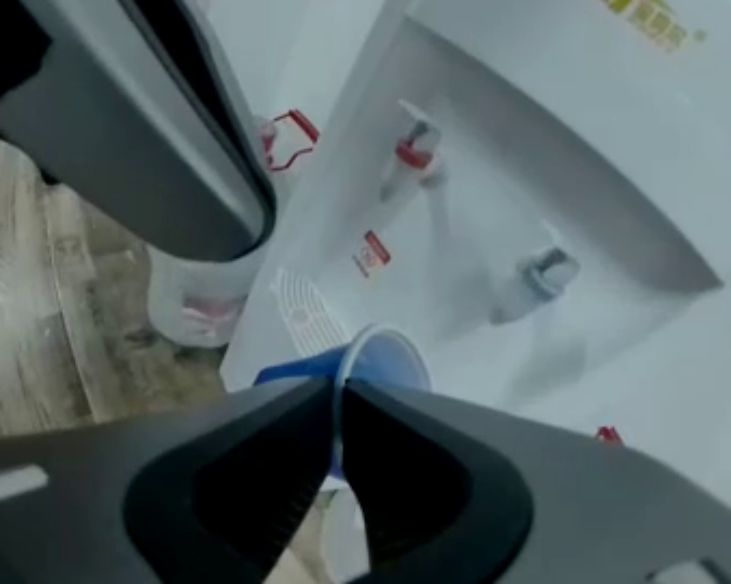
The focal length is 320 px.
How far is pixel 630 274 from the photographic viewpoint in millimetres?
165

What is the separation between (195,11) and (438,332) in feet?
0.888

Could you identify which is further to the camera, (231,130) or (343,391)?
(343,391)

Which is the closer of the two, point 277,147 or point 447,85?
point 447,85

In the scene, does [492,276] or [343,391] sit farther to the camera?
[492,276]

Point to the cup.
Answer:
[387,369]

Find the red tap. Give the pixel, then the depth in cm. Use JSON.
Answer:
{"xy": [408, 156], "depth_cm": 18.7}

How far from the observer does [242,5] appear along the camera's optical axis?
0.411 m

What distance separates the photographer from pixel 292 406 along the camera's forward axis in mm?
92

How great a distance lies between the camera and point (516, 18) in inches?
5.04

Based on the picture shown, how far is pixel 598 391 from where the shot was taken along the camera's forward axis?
0.183m

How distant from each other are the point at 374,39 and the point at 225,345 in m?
0.664

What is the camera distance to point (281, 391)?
10.3cm

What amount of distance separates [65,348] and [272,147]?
0.602 metres

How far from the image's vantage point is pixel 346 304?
35.0cm

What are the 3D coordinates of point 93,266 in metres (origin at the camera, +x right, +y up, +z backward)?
(-0.648, 0.035, -0.634)

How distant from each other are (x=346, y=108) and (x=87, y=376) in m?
0.707

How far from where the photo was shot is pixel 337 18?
1.471 feet

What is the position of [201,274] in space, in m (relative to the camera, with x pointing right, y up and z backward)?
(-0.235, 0.019, -0.436)

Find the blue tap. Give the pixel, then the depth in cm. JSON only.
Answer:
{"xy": [542, 276], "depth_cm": 16.3}
